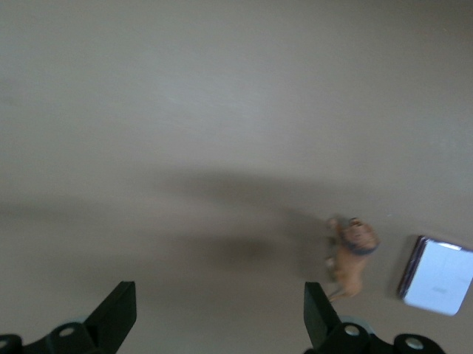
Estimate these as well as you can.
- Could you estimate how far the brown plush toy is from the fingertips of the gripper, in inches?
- Estimated at 7.8 in.
